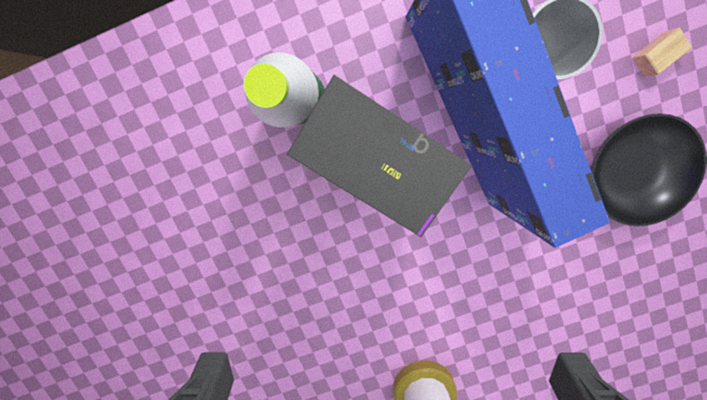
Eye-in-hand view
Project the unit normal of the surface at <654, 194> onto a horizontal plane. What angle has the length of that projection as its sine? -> 34°
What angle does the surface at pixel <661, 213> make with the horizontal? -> 62°
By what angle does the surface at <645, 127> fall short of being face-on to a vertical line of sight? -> 41°
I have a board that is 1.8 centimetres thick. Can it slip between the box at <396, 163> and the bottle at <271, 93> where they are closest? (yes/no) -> No
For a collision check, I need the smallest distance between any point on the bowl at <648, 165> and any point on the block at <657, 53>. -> 4.4 centimetres
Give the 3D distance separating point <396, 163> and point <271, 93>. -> 10.3 centimetres
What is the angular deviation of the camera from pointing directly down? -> 13°
